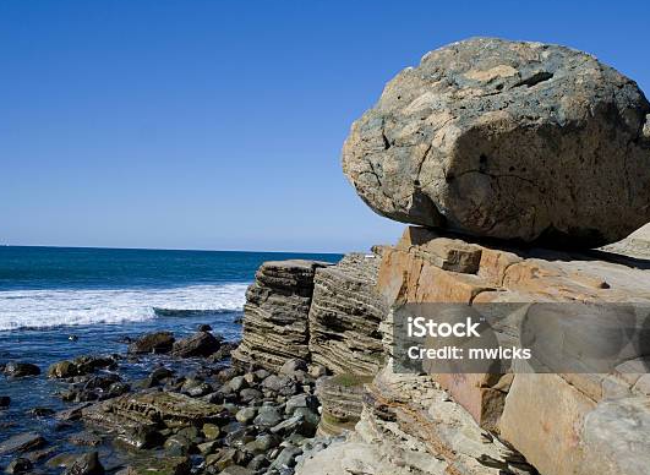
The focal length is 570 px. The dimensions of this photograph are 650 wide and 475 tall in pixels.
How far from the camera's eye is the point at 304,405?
1721cm

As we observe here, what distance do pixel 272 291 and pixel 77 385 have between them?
25.4ft

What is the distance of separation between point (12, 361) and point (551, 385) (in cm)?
2361

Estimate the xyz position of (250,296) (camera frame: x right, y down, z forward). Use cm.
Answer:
(-305, 243, 2320)

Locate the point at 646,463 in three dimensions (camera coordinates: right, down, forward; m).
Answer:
(1.64, 1.15, 2.87)

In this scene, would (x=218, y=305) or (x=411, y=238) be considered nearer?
(x=411, y=238)

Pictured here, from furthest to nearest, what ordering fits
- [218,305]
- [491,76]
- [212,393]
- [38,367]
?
1. [218,305]
2. [38,367]
3. [212,393]
4. [491,76]

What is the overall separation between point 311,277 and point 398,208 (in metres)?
13.8

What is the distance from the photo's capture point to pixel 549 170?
7323 millimetres

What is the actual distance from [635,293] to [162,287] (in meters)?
58.0

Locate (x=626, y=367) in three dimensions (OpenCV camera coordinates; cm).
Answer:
(207, 90, 388)

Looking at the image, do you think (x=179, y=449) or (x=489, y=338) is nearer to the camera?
(x=489, y=338)

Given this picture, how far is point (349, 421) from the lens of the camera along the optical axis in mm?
14320

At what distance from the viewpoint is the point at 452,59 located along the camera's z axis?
8296mm

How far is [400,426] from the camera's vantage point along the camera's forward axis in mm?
8114

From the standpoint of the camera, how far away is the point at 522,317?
5159 millimetres

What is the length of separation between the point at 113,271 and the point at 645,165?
7814 cm

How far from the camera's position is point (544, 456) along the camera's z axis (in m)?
4.37

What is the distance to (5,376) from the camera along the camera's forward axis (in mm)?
20937

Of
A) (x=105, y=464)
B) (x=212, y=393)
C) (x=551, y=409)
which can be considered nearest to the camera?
(x=551, y=409)

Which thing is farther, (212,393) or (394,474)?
(212,393)

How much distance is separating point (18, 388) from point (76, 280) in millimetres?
44289

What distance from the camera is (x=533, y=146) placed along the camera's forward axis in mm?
7105
